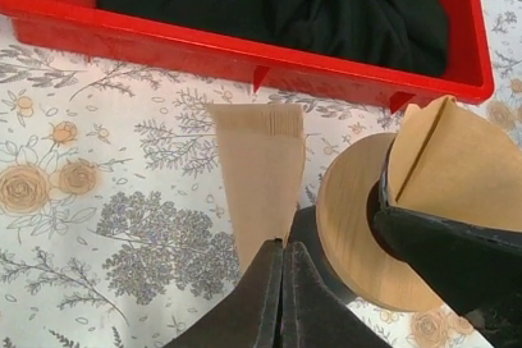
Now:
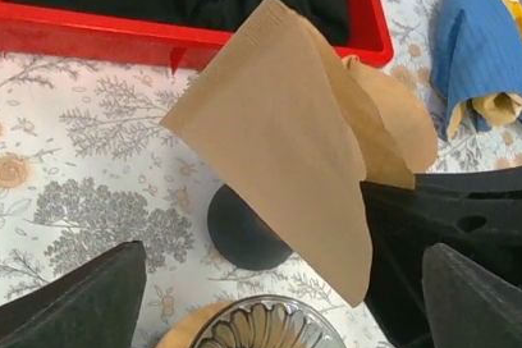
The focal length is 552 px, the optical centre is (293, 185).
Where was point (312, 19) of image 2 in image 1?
[407, 45]
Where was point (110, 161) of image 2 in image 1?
[180, 177]
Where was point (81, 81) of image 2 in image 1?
[161, 91]
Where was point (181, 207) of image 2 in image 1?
[246, 233]
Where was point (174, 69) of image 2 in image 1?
[257, 87]
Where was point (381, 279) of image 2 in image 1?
moved
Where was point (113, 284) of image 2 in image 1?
on the gripper
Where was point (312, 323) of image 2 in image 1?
out of view
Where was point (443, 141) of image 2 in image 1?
out of view
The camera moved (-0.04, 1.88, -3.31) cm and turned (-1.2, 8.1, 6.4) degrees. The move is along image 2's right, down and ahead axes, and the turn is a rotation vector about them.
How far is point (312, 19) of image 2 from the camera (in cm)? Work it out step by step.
Same point in image 1: (407, 45)
Lens distortion: small
Corrected for the turn = (407, 45) rotated by (1.2, -8.1, -6.4) degrees = (311, 28)
Disparity in y = 28 − 19 = 9 px, too small to triangulate
Depth by eye ≈ 56.4 cm
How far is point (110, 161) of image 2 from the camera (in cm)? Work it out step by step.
Same point in image 1: (180, 177)
Lens distortion: small
Corrected for the turn = (180, 177) rotated by (1.2, -8.1, -6.4) degrees = (95, 183)
Disparity in y = 183 − 161 = 22 px
Pixels from centre = 183 − 185 = -2 px
Depth = (focal length × move down − pixels from centre × move ahead) / disparity = (552 × 1.88 − (-2) × (-3.31)) / 22 = (1037.76 − 6.62) / 22 = 1031.14 / 22 = 46.9 cm
